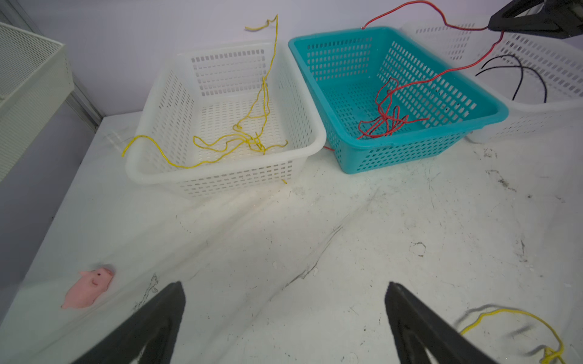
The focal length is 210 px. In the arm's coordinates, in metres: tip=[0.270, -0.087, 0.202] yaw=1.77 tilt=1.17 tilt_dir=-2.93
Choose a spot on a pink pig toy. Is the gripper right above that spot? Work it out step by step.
Pink pig toy: at (90, 288)
Where the gripper would land: (290, 339)
Gap right in the image: about -0.246 m
Gap up in the image: about 0.049 m
Image right, in the arm's axes = (cos(yaw), sin(yaw)) = (cos(1.77), sin(1.77)) = (-0.198, 0.980)
Image up, in the arm's axes = (-sin(yaw), cos(yaw)) = (-0.980, -0.198)
Move = gap right * image right + gap up * image up = -0.246 * (-0.198, 0.980) + 0.049 * (-0.980, -0.198) = (0.001, -0.251) m
Target = tip + move = (0.270, -0.087) + (0.001, -0.251) = (0.271, -0.338) m
Length of the move = sqrt(0.001^2 + (-0.251)^2) = 0.251 m
Lined up (within 0.02 m)? 0.251 >= 0.02, so no
